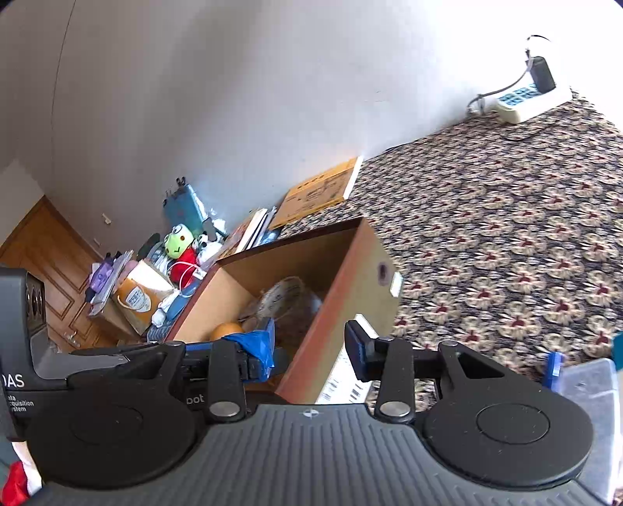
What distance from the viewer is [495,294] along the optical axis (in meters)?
0.252

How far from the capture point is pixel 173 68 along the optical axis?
66.7cm

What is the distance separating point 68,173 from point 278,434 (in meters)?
2.093

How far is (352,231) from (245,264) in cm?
22.3

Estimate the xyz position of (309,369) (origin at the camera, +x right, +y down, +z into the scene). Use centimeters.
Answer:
(-0.2, 8.8, 21.1)

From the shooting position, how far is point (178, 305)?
2.764 ft

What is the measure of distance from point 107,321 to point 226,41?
1179mm

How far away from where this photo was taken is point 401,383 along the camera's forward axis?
6.6 centimetres

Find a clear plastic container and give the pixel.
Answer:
[592,393]

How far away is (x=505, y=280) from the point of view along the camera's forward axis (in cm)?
25.3

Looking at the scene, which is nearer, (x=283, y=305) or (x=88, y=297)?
(x=283, y=305)

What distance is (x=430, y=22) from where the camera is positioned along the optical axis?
412 millimetres

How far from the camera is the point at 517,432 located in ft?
0.134

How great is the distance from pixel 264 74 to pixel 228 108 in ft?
0.534

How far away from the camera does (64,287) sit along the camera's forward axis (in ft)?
5.962

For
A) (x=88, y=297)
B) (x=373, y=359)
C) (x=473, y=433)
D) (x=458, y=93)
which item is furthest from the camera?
(x=88, y=297)

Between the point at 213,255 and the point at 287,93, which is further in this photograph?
the point at 213,255

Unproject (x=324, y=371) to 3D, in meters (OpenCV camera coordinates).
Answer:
(0.009, 0.095, 0.221)
